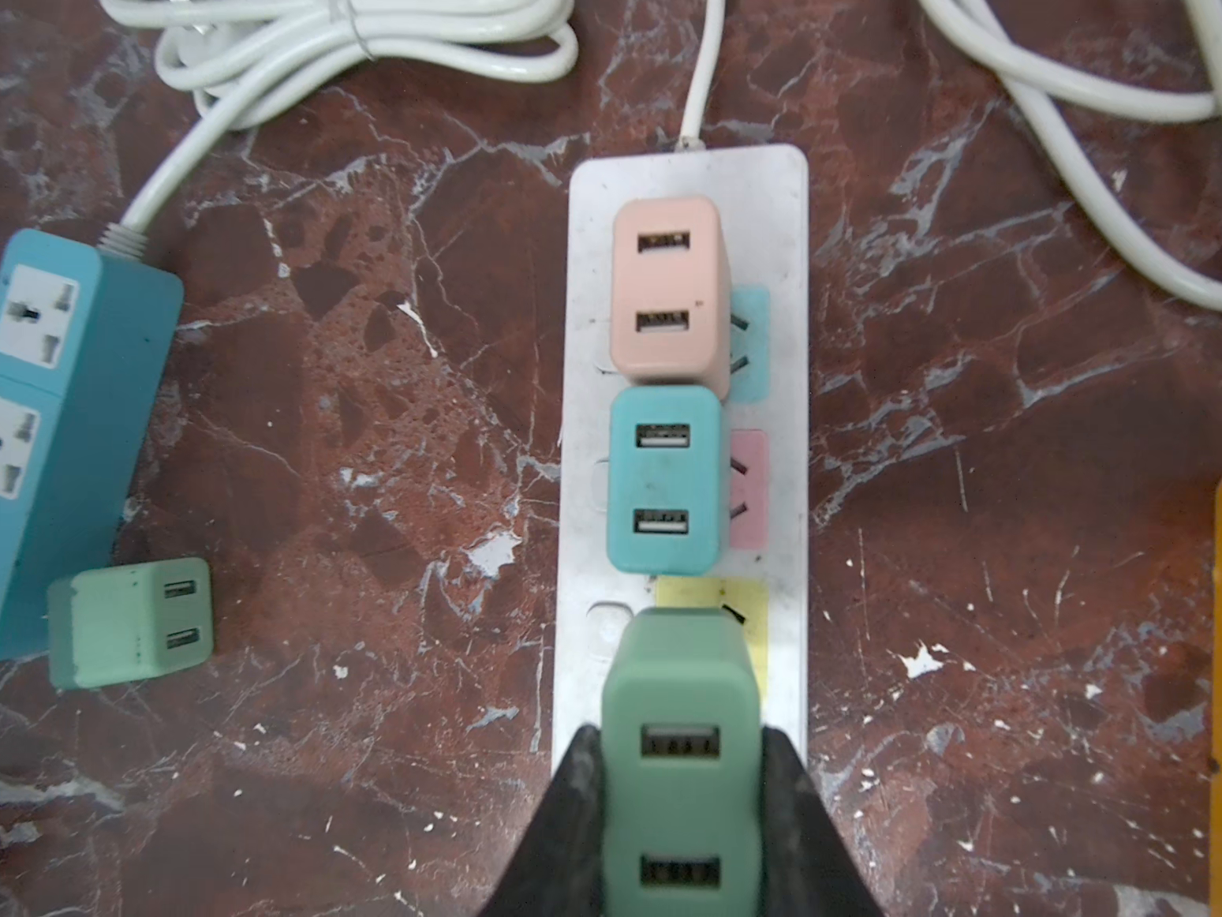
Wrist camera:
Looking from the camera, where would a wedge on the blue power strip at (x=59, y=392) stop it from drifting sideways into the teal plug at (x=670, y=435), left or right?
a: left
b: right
b
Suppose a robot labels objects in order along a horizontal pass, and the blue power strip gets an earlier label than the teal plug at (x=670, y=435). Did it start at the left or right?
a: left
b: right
a
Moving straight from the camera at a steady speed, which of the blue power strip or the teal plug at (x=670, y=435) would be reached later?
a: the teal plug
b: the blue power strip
b
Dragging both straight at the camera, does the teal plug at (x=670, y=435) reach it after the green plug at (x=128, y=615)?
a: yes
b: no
b
